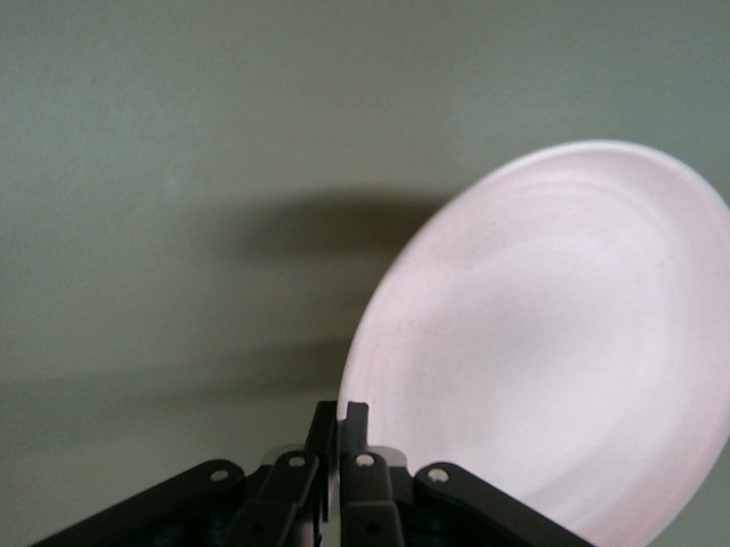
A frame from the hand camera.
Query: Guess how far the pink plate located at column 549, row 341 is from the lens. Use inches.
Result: 7.5 in from the camera.
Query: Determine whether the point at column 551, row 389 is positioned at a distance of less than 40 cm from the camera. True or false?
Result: true
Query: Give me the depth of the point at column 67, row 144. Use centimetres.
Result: 19.5 cm, roughly.
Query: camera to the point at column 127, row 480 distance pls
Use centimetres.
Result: About 23.5 cm.
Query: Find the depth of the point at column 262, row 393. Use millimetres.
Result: I'd estimate 242 mm.
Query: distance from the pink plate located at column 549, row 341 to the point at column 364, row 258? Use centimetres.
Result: I'd say 10.2 cm.
